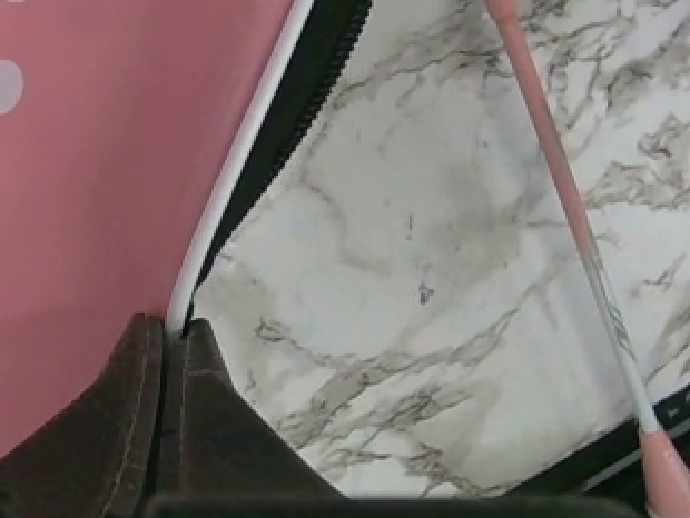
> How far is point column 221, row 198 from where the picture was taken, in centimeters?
Its depth is about 14.3cm.
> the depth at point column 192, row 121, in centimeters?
About 15.2cm from the camera.
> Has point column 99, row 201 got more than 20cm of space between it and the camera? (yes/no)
No.
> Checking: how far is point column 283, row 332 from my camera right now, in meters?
Roughly 0.334m from the viewpoint.
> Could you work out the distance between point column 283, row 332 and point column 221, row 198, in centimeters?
My estimate is 19.5cm.
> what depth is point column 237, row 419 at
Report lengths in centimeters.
Around 9.8cm.
